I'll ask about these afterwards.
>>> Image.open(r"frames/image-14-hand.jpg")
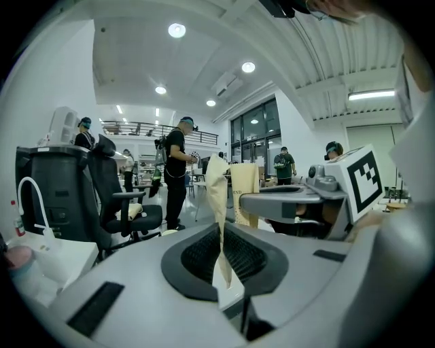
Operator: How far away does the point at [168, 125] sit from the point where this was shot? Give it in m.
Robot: 6.30 meters
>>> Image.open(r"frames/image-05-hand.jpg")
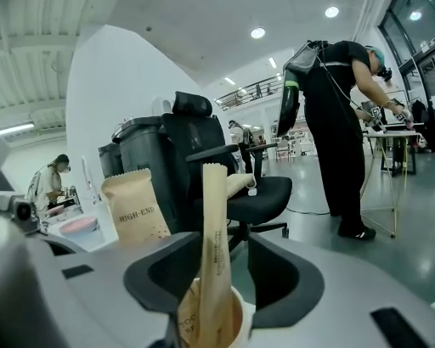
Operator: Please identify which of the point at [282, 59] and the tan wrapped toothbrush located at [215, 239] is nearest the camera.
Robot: the tan wrapped toothbrush located at [215, 239]
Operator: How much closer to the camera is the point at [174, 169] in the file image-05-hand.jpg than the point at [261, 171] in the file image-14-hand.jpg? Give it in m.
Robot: 4.09 meters
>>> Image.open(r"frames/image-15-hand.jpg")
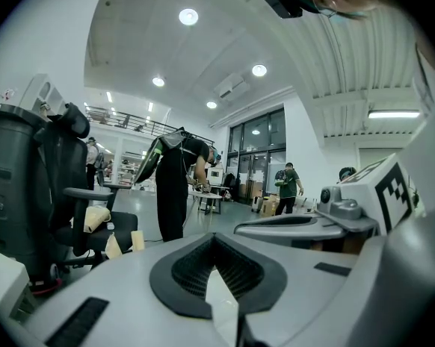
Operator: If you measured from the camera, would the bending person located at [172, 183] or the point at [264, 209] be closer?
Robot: the bending person located at [172, 183]
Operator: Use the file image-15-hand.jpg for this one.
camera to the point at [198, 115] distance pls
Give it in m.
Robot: 6.99 meters
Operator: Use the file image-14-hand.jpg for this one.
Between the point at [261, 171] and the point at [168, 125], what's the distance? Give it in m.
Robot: 6.60 meters
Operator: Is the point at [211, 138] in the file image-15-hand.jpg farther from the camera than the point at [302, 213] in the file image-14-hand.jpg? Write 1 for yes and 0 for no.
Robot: 1
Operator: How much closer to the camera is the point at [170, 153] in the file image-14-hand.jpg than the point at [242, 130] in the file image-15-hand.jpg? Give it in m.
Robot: 5.12 meters
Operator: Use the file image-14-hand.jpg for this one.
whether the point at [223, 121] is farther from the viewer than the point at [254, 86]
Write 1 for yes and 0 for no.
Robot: 1
